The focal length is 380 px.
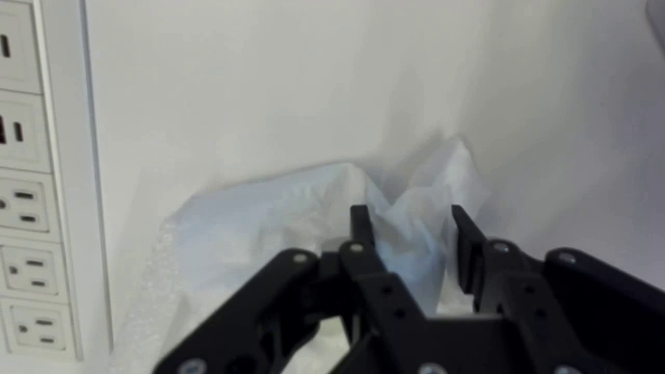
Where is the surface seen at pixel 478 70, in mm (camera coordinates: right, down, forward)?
(64, -52, 169)

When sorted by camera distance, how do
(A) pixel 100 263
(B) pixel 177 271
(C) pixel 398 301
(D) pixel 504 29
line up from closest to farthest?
(C) pixel 398 301 → (D) pixel 504 29 → (B) pixel 177 271 → (A) pixel 100 263

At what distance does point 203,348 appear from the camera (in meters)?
0.084

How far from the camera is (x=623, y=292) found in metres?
0.101

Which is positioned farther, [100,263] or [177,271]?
[100,263]

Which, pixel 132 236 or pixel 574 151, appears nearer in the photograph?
pixel 574 151

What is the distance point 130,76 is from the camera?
0.575 ft

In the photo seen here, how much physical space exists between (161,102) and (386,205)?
0.116 metres

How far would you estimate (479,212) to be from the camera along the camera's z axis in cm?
19.2

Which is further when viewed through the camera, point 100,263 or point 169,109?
point 100,263

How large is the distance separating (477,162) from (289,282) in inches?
4.64

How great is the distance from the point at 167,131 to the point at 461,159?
13.9 centimetres

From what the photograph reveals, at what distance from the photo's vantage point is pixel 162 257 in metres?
0.191

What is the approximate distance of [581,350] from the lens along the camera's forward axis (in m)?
0.075

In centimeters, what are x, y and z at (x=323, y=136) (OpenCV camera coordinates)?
(-0.5, -2.5, 18.1)

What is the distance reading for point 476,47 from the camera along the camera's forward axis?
0.166 meters

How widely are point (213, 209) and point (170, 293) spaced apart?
0.049m

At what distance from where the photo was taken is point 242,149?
185 millimetres

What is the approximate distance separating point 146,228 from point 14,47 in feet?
0.326

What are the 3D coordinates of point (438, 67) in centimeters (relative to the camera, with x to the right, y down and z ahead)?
(4.6, -5.4, 16.9)

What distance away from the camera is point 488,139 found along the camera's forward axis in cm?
17.9

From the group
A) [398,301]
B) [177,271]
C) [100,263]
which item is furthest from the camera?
[100,263]

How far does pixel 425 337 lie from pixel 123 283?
0.636 feet
